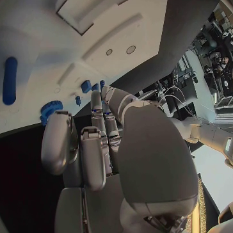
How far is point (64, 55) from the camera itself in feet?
0.358

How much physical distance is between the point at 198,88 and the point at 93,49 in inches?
131.56

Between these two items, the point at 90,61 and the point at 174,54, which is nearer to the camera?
the point at 90,61

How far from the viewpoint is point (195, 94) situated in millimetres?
1059

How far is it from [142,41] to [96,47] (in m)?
0.099

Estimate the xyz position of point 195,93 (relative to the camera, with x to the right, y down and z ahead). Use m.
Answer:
(1.326, -0.350, 1.065)

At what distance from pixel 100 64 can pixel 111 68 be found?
3.9cm

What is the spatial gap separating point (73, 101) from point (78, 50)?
0.166 metres

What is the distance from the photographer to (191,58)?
1.875m

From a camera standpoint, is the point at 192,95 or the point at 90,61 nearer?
the point at 90,61

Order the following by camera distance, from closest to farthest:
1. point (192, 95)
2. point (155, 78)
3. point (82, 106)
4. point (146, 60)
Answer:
point (146, 60), point (82, 106), point (155, 78), point (192, 95)

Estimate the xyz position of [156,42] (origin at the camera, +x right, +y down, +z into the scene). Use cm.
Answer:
(9.5, -15.2, 17.3)

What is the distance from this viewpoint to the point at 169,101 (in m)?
1.260

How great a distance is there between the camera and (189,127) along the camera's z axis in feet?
1.100

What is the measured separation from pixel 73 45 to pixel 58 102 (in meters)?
0.142

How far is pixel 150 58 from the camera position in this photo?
236 millimetres

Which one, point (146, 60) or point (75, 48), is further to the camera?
point (146, 60)

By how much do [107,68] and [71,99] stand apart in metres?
0.131

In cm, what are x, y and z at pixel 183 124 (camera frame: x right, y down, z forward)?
(33.2, 2.8, 34.1)

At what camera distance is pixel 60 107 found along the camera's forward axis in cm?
21.0

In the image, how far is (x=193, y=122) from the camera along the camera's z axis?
0.335 meters

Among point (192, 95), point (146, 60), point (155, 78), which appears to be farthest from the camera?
point (192, 95)

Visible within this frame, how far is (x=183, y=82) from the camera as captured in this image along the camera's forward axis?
1.153 meters
